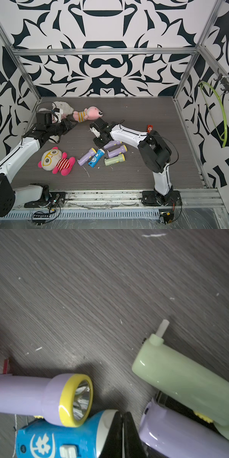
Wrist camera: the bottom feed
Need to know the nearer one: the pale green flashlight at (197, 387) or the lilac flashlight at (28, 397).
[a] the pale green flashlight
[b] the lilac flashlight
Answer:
[a]
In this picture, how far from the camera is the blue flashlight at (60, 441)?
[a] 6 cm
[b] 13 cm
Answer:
[b]
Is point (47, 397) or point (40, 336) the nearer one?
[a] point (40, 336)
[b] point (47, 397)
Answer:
[b]
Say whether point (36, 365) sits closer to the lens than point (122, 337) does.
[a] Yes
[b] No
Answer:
[b]
